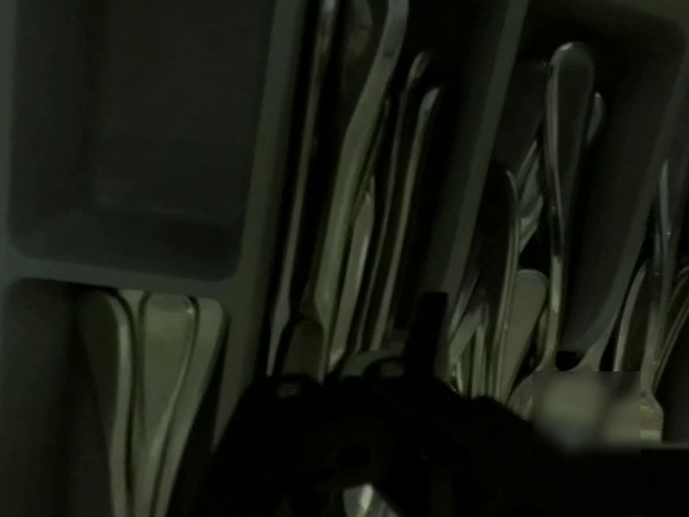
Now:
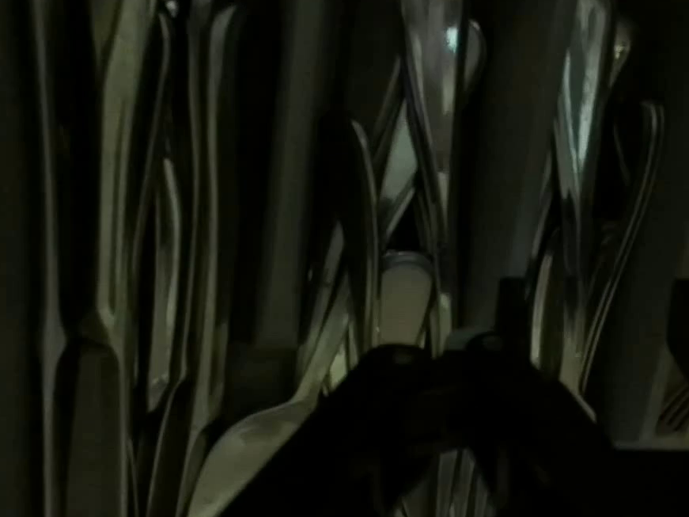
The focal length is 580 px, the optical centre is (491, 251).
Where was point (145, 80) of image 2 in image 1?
[369, 136]
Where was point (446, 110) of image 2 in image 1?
[571, 167]
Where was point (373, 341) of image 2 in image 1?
[499, 335]
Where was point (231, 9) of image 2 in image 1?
[436, 90]
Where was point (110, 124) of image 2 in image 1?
[343, 166]
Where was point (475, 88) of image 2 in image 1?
[594, 146]
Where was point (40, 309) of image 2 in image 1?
[278, 291]
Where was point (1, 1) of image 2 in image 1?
[294, 84]
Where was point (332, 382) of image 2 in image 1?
[464, 363]
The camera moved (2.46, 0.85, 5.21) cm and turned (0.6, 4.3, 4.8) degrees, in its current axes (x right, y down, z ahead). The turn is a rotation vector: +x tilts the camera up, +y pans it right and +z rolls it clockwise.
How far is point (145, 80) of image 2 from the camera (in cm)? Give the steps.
Match in image 1: (369, 136)
Lens distortion: small
Without the rotation = (369, 136) rotated by (-0.6, -4.3, -4.8) degrees = (314, 153)
Shift in x = 314 - 145 = 169 px
Pixels from centre = 314 - 491 = -177 px
Depth = (focal length × move right - pixels from centre × move ahead) / shift = (580 × 2.46 - (-177) × 5.21) / 169 = (1426.8 - (-922.17)) / 169 = 2348.97 / 169 = 13.9 cm
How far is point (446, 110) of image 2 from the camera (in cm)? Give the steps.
Match in image 1: (571, 167)
Lens distortion: small
Without the rotation = (571, 167) rotated by (-0.6, -4.3, -4.8) degrees = (520, 169)
Shift in x = 520 - 446 = 74 px
Pixels from centre = 520 - 491 = 29 px
Depth = (focal length × move right - pixels from centre × move ahead) / shift = (580 × 2.46 - 29 × 5.21) / 74 = (1426.8 - 151.09) / 74 = 1275.71 / 74 = 17.2 cm
